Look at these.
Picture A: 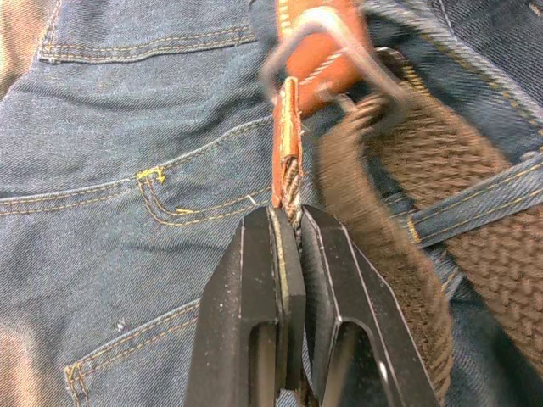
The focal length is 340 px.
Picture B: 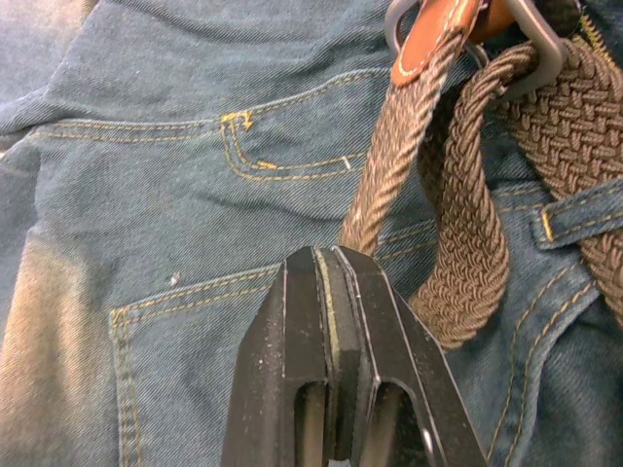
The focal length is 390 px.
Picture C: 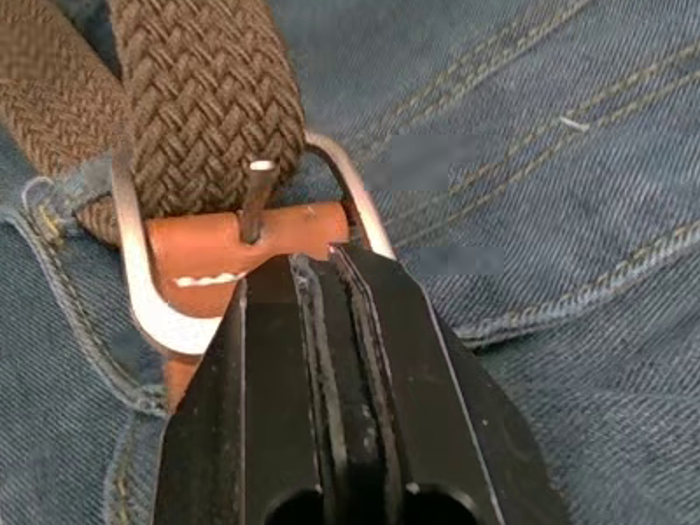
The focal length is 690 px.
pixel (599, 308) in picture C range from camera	4.3 inches
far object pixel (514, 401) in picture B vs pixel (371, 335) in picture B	pixel (514, 401) in picture B
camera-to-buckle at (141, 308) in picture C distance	3.7 inches
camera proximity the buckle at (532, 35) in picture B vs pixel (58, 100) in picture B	the buckle at (532, 35) in picture B
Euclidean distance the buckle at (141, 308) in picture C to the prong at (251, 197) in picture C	0.9 inches
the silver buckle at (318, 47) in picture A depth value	4.2 inches
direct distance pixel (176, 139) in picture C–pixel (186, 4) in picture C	0.8 inches
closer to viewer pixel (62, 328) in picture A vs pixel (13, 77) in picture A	pixel (62, 328) in picture A
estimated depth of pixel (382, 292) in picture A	2.5 inches
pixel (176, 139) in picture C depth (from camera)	4.0 inches
